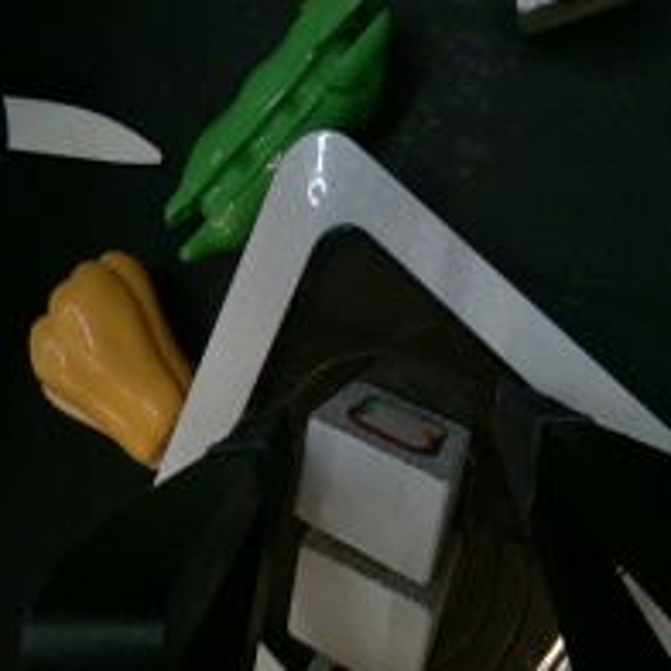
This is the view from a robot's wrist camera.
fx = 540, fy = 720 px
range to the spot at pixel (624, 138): 17.2 centimetres
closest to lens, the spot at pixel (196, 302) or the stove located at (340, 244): the stove located at (340, 244)
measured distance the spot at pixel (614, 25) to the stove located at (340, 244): 10.3 centimetres
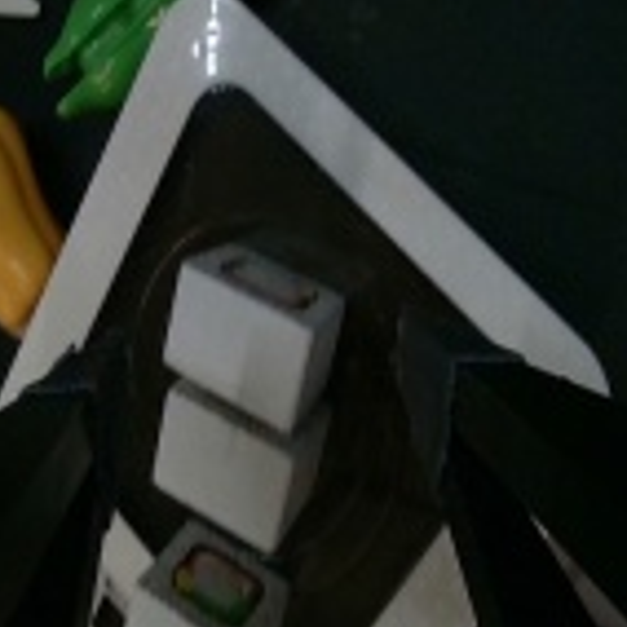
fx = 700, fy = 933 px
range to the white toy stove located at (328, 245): 21.6 centimetres
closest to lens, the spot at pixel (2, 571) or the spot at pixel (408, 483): the spot at pixel (2, 571)
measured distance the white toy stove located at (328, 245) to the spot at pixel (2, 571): 15.1 centimetres
